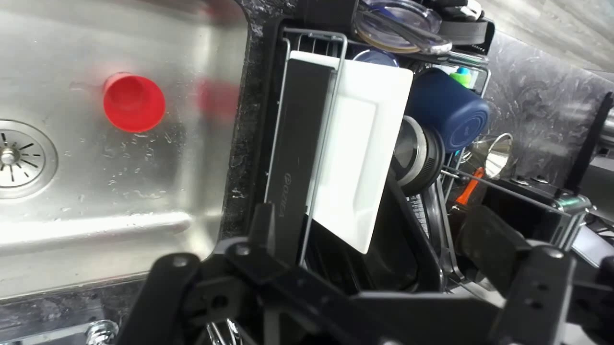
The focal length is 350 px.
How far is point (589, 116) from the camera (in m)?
1.386
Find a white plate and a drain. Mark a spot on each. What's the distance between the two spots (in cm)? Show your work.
White plate: pixel (374, 86), depth ≈ 32.8 cm
Drain: pixel (29, 156), depth ≈ 48.4 cm
Offset across the image ≈ 44.8 cm
Depth offset = 48.4 - 32.8 = 15.6 cm
Straight-line distance = √(offset across the image² + depth offset²) = √(44.8² + 15.6²) = 47.4 cm
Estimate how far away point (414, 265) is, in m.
0.372
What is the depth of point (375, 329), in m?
0.072
